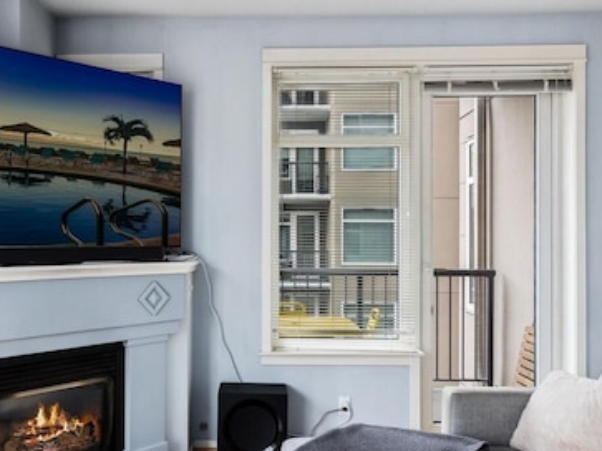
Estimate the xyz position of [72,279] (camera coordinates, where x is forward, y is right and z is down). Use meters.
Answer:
(2.79, -1.07, 0.25)

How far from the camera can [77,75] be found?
120 inches

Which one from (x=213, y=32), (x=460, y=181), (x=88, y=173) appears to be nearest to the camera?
(x=88, y=173)

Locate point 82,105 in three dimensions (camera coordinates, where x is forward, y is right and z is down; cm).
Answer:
(305, -111, -61)

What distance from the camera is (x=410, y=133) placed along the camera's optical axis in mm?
3737

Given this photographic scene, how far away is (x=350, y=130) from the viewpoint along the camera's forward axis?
3.75 metres

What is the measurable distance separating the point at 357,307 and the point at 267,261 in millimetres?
611

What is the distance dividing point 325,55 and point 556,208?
5.46 ft

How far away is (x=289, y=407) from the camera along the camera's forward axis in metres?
3.65

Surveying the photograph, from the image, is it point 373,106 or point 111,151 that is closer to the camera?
point 111,151

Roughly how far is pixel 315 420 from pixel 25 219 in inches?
78.4

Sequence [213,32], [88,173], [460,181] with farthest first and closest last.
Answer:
[460,181]
[213,32]
[88,173]

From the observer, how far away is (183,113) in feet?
11.9

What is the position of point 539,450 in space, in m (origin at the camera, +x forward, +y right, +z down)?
(2.26, 0.84, 0.79)

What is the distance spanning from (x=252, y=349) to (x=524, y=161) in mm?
2359

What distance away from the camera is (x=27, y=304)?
102 inches

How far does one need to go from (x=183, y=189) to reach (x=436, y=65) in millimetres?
1656

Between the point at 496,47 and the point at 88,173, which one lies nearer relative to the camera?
the point at 88,173

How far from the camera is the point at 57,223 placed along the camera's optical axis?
2.94 m

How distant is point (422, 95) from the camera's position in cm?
377

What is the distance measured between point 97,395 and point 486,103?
12.0 ft

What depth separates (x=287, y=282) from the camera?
3741mm

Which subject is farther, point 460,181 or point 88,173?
point 460,181
